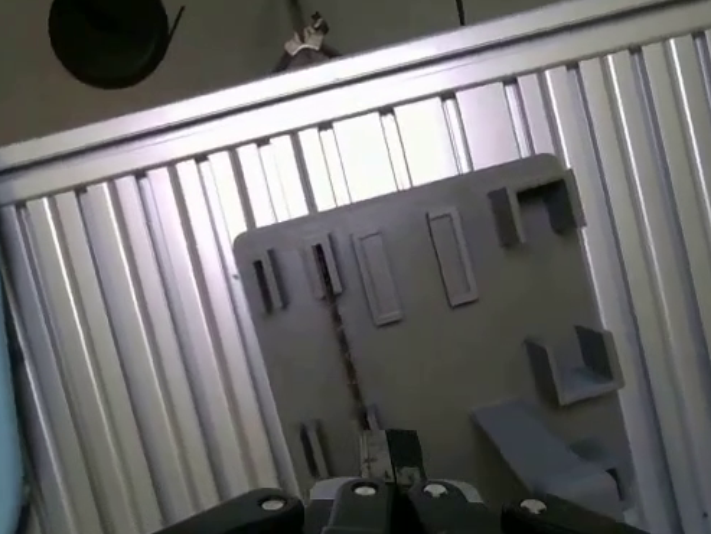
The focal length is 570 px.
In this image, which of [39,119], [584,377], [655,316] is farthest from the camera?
[39,119]

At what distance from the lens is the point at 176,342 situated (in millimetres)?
357

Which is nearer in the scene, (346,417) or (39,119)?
(346,417)

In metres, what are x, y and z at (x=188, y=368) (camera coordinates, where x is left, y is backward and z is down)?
(0.106, -0.358, 0.065)

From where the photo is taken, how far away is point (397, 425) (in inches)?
13.92

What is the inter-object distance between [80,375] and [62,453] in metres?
0.05

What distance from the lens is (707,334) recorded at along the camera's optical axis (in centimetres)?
36.1

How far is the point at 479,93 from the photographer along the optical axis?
13.97 inches

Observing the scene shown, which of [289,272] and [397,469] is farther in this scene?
[289,272]

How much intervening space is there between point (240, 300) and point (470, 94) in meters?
0.19

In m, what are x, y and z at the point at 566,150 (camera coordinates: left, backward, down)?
(-0.131, -0.357, -0.072)

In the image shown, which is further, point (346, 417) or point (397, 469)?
point (346, 417)

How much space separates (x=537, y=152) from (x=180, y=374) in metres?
0.26

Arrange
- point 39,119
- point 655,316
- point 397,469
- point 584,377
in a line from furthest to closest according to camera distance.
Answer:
1. point 39,119
2. point 655,316
3. point 584,377
4. point 397,469

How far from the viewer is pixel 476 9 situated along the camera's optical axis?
3.668 ft

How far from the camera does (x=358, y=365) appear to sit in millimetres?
351

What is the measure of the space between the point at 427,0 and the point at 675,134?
90.5 centimetres

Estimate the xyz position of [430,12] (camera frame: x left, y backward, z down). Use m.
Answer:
(-0.149, -1.142, -0.507)

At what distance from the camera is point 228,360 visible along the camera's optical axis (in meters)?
0.36

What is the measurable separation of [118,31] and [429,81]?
99.3 cm

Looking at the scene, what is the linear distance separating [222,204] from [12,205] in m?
0.13

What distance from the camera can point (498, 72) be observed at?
35.5 centimetres

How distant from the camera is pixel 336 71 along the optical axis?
0.35m
